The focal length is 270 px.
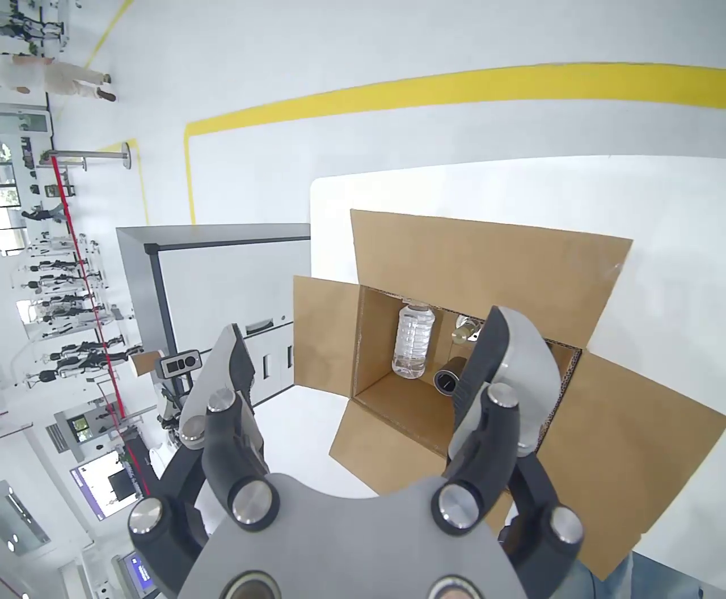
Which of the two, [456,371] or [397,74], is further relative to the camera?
[397,74]

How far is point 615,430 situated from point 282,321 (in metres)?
1.020

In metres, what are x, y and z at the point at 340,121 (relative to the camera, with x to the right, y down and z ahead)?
(-0.073, -0.878, 1.257)

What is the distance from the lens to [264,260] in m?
0.963

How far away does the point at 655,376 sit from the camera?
349 mm

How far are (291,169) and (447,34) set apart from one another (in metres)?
0.963

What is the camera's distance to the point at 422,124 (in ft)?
3.427

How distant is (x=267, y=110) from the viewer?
1.528 m

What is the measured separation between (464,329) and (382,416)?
209mm

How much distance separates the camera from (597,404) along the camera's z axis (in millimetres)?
268

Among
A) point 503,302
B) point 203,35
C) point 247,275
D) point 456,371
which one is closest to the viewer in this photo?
point 503,302

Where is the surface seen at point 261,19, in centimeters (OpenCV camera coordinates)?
(-51.6, -160.5, 138.2)

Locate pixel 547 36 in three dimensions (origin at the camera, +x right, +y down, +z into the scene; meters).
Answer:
(0.589, -0.833, 0.734)

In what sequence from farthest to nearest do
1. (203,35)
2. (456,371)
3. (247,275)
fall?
(203,35)
(247,275)
(456,371)

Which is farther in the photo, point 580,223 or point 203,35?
point 203,35

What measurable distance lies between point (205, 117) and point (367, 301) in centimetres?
227.2

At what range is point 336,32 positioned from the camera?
45.12 inches

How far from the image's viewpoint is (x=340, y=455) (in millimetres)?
504

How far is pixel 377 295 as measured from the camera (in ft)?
1.593

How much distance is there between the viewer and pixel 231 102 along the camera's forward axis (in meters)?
1.705

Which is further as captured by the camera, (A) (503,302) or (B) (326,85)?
(B) (326,85)

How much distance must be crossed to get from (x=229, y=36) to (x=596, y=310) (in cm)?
238.3

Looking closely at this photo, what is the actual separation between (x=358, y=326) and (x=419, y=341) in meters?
0.130
